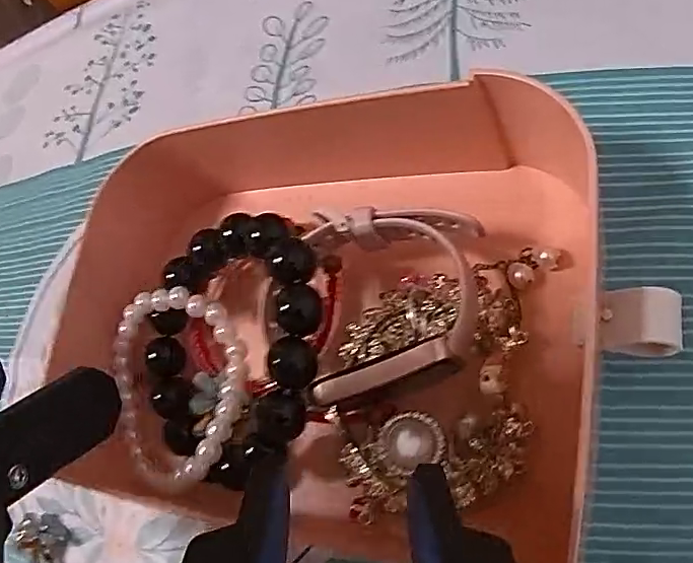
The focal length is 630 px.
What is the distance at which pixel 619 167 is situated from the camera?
19.1cm

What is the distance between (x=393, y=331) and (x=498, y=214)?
0.182ft

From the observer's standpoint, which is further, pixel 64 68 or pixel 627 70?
pixel 64 68

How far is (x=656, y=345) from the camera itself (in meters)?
0.14

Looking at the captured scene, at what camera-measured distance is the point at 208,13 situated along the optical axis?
1.061ft

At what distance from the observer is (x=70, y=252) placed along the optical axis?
0.29 metres

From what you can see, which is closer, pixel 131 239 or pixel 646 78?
pixel 646 78

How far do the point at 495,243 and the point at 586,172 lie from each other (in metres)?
0.05

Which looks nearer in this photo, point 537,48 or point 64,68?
point 537,48

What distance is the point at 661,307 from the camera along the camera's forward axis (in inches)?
5.53

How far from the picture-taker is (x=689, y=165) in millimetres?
181

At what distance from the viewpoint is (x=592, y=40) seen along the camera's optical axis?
21.4cm

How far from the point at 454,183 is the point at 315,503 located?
0.12m

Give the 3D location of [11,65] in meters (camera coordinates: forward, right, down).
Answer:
(0.424, -0.264, -0.177)

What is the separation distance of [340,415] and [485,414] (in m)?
0.05

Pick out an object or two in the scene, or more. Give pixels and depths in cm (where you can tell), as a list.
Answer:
- small charm [45, 535]: 23.0 cm
- gold brooch [410, 448]: 17.6 cm
- tray [587, 245]
- pearl bracelet [141, 327]

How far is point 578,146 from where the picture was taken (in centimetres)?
15.5

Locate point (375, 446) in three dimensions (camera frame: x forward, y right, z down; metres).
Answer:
(0.182, 0.009, 0.049)
